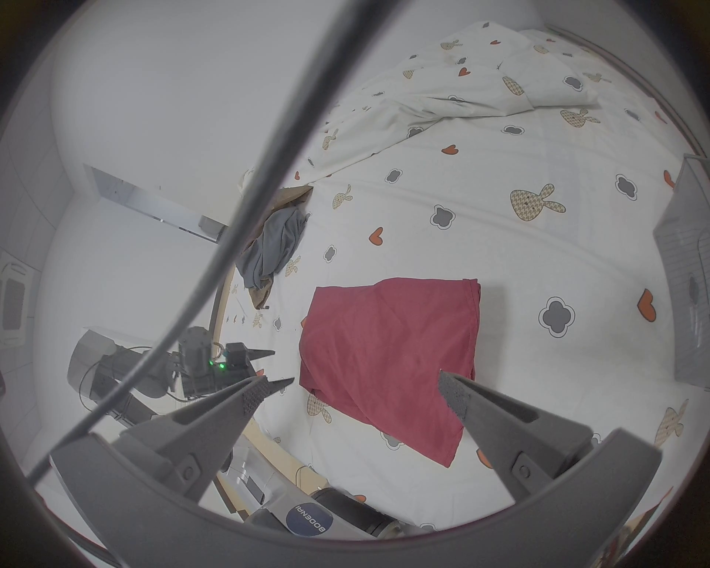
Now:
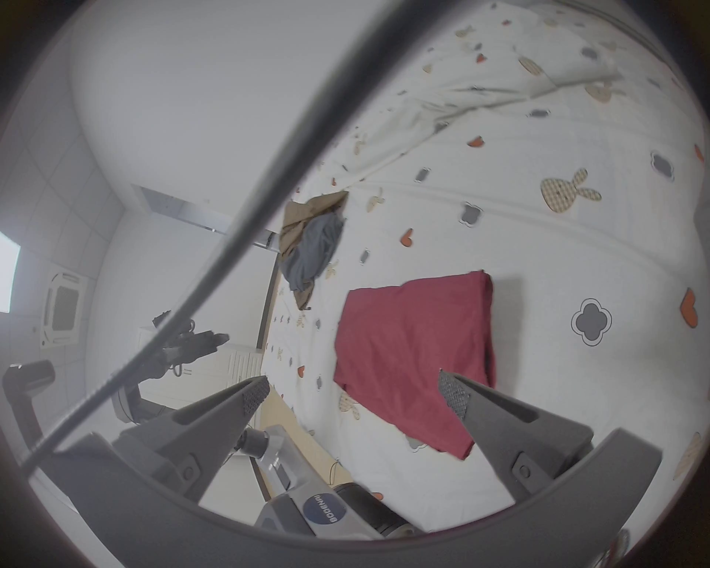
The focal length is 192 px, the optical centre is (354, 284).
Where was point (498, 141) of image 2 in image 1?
[472, 151]
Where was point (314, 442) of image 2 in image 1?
[281, 450]
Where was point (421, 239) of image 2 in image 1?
[391, 238]
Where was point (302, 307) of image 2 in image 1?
[259, 306]
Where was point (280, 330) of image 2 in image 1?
[234, 331]
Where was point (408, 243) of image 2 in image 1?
[378, 242]
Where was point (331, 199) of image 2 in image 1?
[293, 193]
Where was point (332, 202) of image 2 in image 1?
[295, 196]
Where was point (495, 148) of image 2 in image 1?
[469, 157]
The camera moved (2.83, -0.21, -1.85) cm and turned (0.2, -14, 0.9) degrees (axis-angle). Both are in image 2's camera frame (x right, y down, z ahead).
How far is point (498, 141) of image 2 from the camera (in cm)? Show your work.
In image 1: (472, 151)
Lens distortion: too large to triangulate
Depth by eye ≈ 24.8 cm
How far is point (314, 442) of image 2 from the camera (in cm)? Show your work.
In image 1: (281, 450)
Lens distortion: too large to triangulate
Depth by eye ≈ 45.8 cm
